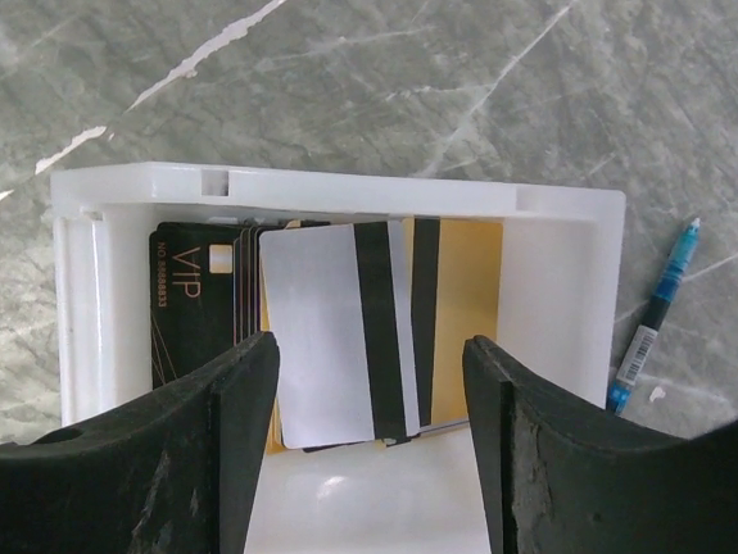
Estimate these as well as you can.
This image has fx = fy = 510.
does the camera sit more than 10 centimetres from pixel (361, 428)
yes
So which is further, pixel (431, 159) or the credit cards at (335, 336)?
pixel (431, 159)
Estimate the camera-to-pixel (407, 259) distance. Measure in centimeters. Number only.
19.5
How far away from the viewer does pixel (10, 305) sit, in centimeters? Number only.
19.9
